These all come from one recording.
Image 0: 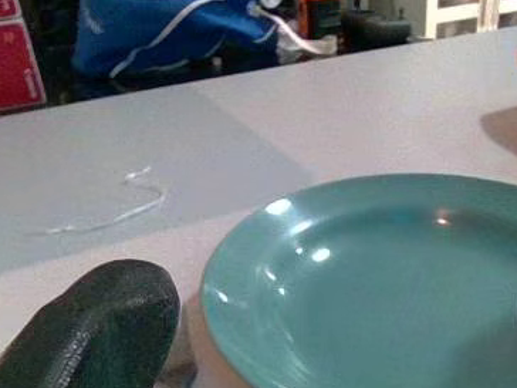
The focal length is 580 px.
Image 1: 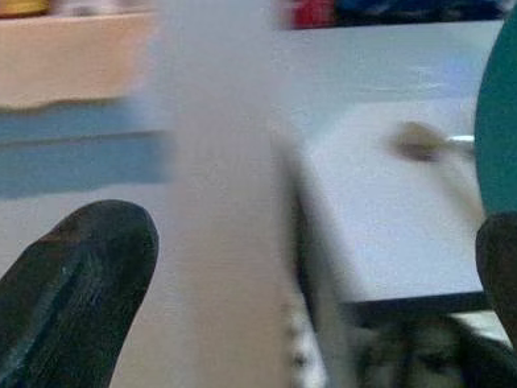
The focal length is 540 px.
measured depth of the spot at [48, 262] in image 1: 0.074 m
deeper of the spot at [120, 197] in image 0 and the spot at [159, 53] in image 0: the spot at [159, 53] in image 0
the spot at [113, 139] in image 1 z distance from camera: 0.382 m
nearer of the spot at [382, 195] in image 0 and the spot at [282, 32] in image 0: the spot at [382, 195] in image 0
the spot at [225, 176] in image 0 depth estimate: 0.459 m
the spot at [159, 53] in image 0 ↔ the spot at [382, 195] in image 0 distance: 0.555 m
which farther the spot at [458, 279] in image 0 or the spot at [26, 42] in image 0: the spot at [26, 42] in image 0
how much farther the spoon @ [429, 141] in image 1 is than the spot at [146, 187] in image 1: 0.095 m
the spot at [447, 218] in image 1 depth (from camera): 0.394 m
